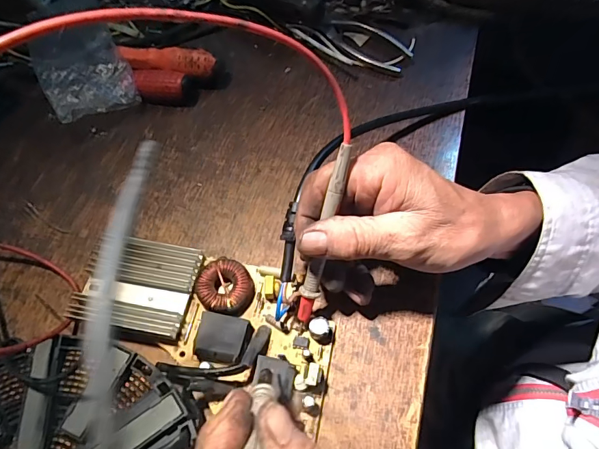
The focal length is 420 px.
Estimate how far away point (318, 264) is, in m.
0.24
